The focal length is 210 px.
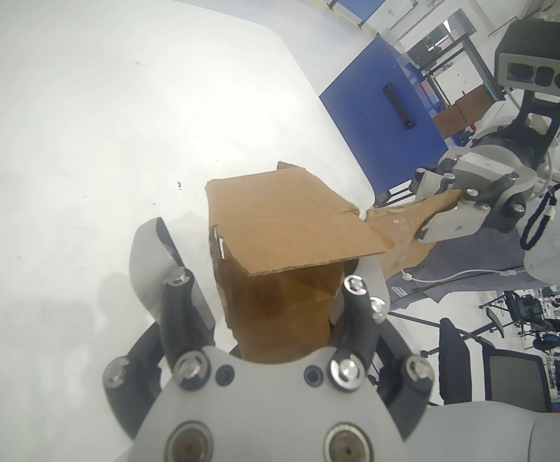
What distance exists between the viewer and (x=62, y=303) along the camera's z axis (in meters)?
0.177

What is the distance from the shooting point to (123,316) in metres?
0.201

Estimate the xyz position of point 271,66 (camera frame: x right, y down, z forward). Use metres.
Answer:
(0.000, -0.415, 0.513)

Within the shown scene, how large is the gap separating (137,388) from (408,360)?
0.298 ft

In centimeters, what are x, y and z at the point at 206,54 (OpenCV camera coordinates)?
(-12.8, -34.2, 39.0)

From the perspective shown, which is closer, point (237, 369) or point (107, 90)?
point (237, 369)

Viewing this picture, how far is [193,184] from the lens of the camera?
11.43 inches

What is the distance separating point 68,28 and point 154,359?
1.449 feet

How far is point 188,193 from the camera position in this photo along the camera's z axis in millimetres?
283

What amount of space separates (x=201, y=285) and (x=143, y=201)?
0.400ft

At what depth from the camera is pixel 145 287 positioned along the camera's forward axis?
7.9 cm

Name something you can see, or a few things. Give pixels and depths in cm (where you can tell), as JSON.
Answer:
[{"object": "brown carton", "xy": [281, 218]}, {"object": "blue cabinet", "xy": [371, 114], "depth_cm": 61.0}]

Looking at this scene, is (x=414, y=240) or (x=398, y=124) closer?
(x=414, y=240)

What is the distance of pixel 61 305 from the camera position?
0.578 feet

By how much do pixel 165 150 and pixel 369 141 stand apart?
580 millimetres

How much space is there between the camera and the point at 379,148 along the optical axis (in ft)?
2.028

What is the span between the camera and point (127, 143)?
0.255 metres

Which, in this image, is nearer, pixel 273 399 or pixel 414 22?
pixel 273 399
